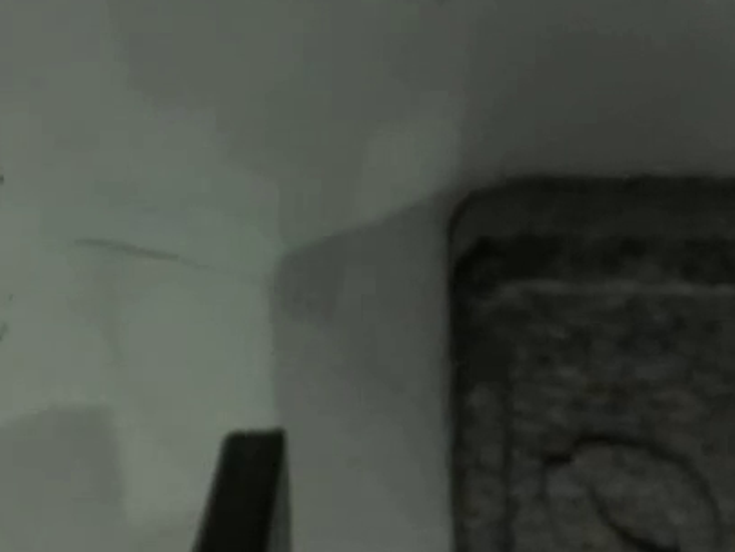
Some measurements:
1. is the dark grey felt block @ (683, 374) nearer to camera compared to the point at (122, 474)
yes
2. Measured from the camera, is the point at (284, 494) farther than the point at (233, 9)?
no
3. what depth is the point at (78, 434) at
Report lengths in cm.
19.1 cm
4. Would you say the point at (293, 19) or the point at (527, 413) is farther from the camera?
the point at (293, 19)
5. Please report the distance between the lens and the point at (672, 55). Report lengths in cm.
16.6 cm
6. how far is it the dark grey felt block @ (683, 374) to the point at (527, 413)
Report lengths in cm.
1.8 cm
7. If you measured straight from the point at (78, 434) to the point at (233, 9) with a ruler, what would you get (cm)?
6.4 cm
